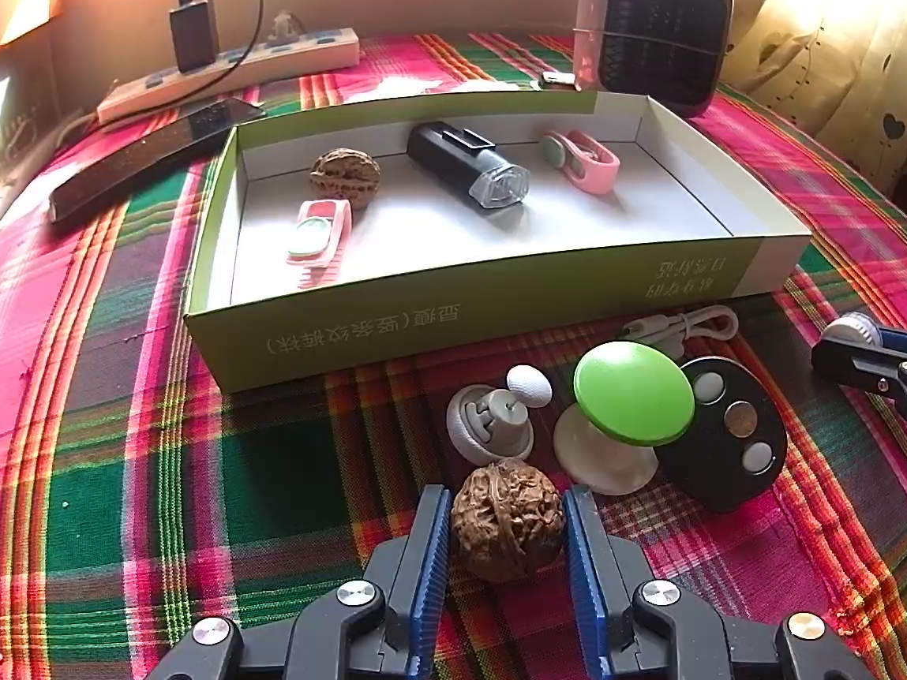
With a dark bar growing down from the image's top, would the black remote stay uncovered longer than the pink-green clip @ 319,234?
Answer:
yes
If the arm on the image's right takes whichever of the two is further right, which does it take, the black remote or the power strip?
Answer:
the black remote
If this photo were flipped left to right, would the black remote appear to the left or right of the white knob @ 494,420?
Answer:
left
If a caption for this image read 'the walnut is on the right, the power strip is on the left', would the caption contain an error?
Answer:
no
Towing the white knob @ 494,420 and the pink clip @ 579,159 away from the lens together, is the white knob @ 494,420 the trailing one?
Answer:
yes
Suppose the pink-green clip @ 319,234 gets packed so it sits right over the white knob @ 494,420. In the photo, does the pink-green clip @ 319,234 move right or left?
Answer:
right
